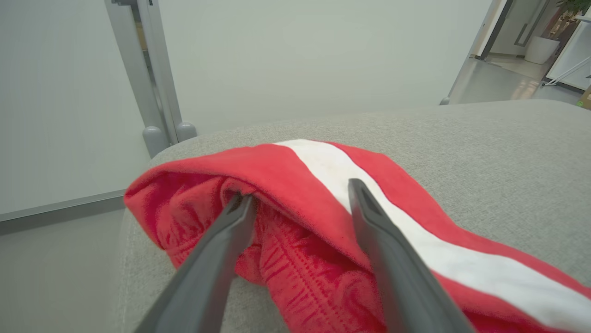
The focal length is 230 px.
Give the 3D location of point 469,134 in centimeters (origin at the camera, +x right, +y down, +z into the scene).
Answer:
(25.3, -4.5, 31.9)

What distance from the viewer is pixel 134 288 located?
15.1 centimetres

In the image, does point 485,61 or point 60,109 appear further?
point 485,61

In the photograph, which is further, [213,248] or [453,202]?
[453,202]

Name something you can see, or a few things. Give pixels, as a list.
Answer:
- red shorts [323, 162]

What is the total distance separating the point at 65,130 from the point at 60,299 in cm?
33.2

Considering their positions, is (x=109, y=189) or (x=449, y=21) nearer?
(x=109, y=189)

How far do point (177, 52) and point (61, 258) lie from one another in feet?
1.684

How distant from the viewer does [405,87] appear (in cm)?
74.4

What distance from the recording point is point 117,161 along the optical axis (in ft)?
1.677

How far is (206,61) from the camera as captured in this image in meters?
0.467

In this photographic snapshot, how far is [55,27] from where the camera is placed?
342mm

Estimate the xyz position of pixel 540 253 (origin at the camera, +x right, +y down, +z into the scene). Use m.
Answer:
(0.191, 0.068, 0.165)

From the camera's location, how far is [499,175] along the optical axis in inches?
9.55

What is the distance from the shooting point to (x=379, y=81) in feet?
2.249

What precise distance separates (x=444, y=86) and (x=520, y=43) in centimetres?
413.9

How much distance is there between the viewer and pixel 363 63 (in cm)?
62.5

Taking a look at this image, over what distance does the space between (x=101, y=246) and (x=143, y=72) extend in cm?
40.5
